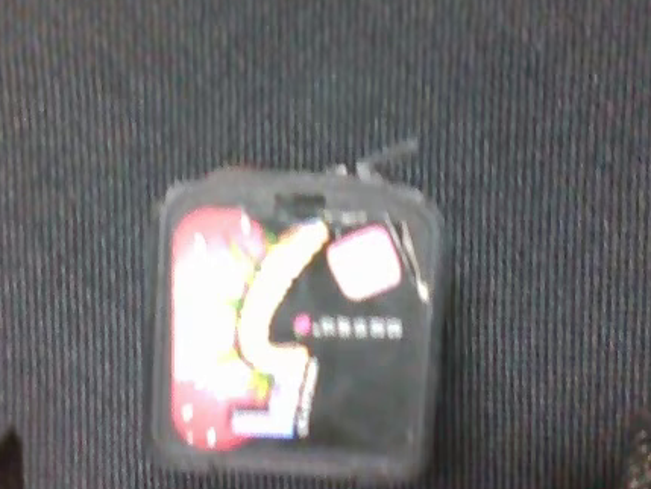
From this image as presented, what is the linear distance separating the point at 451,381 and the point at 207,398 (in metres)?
0.094

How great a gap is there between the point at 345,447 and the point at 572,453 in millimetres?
101

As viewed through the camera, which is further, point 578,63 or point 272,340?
point 578,63

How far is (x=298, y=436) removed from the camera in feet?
0.417

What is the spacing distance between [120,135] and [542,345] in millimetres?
104

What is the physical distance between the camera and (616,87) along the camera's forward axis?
20.0 cm

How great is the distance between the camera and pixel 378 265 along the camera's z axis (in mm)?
124

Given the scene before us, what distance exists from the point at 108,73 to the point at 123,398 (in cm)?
7.3

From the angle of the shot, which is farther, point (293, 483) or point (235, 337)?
point (293, 483)

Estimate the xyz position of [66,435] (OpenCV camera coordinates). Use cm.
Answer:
(-5.9, 4.3, 21.0)

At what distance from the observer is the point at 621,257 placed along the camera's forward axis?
20.5cm

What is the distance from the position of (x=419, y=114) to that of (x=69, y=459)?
11.1cm

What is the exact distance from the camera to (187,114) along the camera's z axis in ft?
0.660

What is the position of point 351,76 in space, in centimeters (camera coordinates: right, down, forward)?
(0.6, -3.6, 20.0)

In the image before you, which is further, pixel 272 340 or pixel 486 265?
pixel 486 265

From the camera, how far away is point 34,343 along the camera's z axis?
0.207m

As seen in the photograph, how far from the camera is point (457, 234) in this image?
205mm

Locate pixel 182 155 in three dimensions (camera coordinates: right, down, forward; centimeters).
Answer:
(-3.1, -2.0, 20.2)

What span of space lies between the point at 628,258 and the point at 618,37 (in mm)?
47

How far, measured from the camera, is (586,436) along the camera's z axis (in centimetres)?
21.0

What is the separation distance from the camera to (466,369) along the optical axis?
0.209 meters
